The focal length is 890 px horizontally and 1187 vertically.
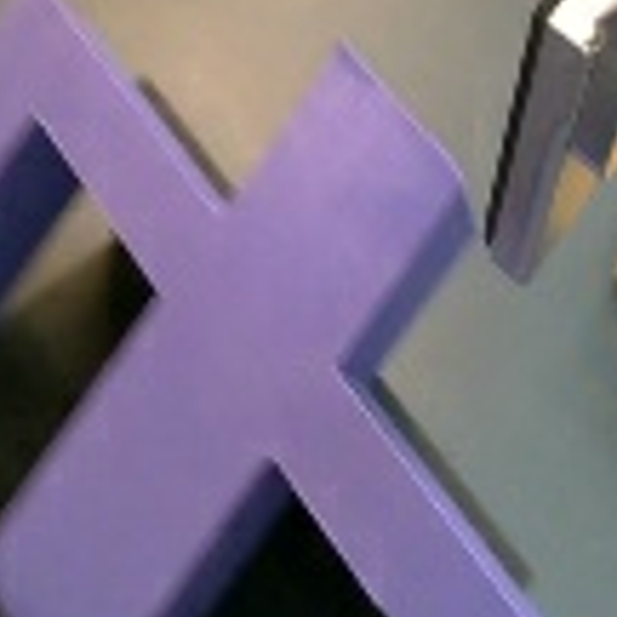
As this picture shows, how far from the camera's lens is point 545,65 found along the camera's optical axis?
0.385 feet

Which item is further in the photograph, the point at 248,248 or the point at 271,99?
the point at 271,99

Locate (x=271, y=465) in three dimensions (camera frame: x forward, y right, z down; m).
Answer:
(0.158, -0.007, 0.020)

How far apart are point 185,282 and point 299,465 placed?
1.30 inches

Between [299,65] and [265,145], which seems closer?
[265,145]

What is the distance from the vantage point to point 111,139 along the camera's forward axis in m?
0.17

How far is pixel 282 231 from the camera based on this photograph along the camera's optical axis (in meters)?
0.16

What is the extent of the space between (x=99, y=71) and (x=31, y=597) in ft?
0.25

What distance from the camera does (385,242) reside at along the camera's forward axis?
154 millimetres

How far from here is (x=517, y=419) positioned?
25.3cm

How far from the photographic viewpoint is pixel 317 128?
160 mm

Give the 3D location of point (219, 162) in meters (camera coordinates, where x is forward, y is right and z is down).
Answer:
(0.271, -0.027, -0.034)

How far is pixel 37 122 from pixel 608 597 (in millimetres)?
165

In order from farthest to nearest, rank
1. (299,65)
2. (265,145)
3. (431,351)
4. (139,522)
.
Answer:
1. (299,65)
2. (265,145)
3. (431,351)
4. (139,522)

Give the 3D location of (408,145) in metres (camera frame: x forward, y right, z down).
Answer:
(0.155, 0.017, -0.021)

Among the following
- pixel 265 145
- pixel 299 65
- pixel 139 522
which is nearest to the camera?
pixel 139 522

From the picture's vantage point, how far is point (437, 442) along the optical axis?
243 millimetres

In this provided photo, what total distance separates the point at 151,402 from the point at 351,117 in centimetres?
5.3

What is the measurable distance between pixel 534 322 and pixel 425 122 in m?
0.07

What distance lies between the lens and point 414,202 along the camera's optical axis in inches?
6.05

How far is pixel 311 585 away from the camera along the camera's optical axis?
208 mm

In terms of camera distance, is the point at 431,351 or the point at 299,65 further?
the point at 299,65

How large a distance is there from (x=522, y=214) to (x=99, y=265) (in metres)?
0.13
